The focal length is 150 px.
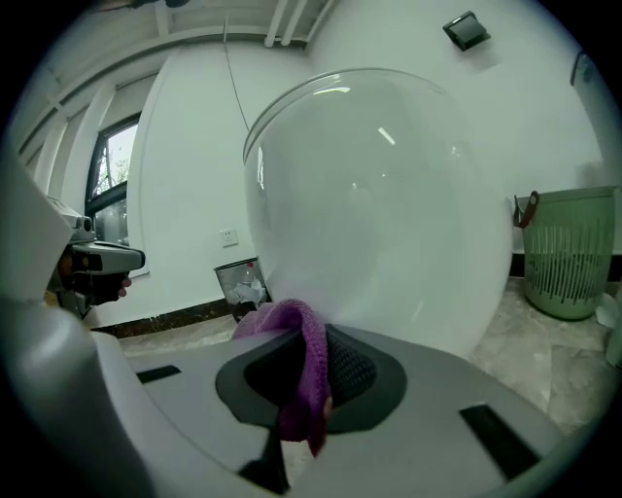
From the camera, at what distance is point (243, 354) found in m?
0.062

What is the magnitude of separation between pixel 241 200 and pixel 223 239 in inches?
9.93

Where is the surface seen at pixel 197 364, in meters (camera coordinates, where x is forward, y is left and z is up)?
(0.047, 0.054, -0.053)

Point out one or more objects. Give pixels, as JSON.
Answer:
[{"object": "cloth", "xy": [314, 368]}, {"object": "bowl", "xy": [380, 213]}]

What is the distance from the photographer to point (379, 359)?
5.7 cm

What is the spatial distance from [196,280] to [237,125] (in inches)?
40.49

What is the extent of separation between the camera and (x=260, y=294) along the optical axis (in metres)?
0.682

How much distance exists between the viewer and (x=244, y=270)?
2.310 ft

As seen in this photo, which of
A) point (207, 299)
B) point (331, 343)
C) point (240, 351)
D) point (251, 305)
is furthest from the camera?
point (207, 299)

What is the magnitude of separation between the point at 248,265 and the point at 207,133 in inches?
35.71

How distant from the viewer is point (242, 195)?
79.5cm

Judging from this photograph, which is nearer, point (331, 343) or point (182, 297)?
point (331, 343)

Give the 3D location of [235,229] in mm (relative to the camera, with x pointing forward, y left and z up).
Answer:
(786, 451, 123)

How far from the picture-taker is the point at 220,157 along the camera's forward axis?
0.727 meters

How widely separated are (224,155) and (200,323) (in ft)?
3.392

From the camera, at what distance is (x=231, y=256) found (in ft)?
2.562

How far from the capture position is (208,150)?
69.3cm

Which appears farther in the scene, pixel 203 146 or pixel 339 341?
pixel 203 146
